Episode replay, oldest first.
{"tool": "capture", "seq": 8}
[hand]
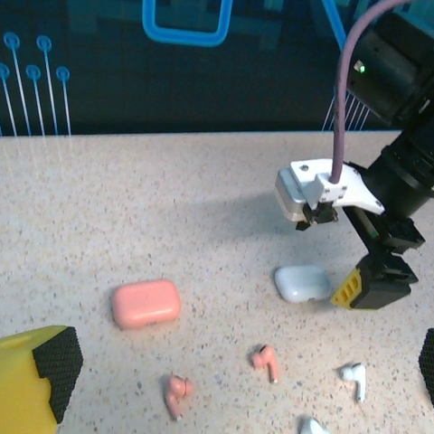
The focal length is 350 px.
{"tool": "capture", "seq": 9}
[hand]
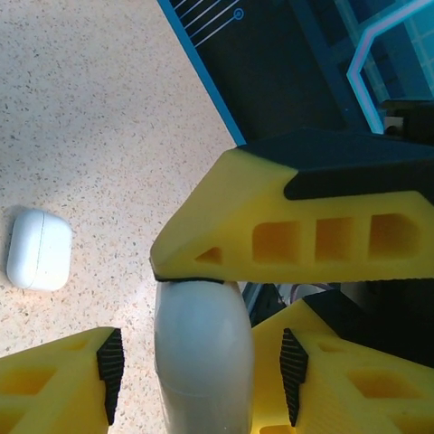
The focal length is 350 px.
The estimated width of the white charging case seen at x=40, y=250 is 4.1cm.
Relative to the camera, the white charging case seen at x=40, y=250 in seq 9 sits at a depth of 25.0cm.
